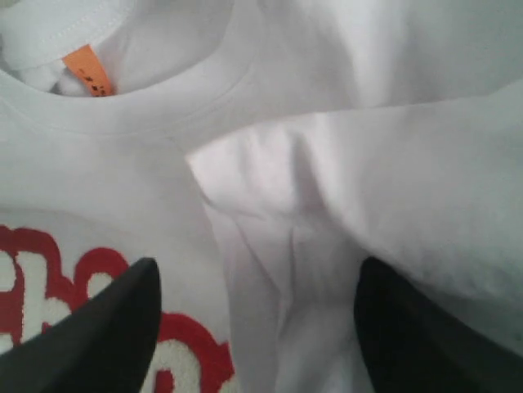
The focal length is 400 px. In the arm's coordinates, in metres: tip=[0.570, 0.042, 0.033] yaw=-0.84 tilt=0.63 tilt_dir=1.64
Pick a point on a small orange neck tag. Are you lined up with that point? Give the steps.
Small orange neck tag: at (88, 71)
Spot straight below the gripper: (277, 278)
Error right in the picture ~ -0.103 m
Error up in the picture ~ 0.081 m
Picture right, in the arm's axes = (cos(yaw), sin(yaw)) = (cos(-0.84), sin(-0.84)) = (0.667, -0.745)
Picture up, in the arm's axes = (-sin(yaw), cos(yaw)) = (0.745, 0.667)
Move = error right * picture right + error up * picture up = -0.103 * (0.667, -0.745) + 0.081 * (0.745, 0.667) = (-0.008, 0.131) m
Goal = tip + move = (0.570, 0.042) + (-0.008, 0.131) = (0.562, 0.173) m
Distance to move = sqrt((-0.008)**2 + 0.131**2) = 0.131 m
Lined up (within 0.02 m)? 0.131 >= 0.02, so no
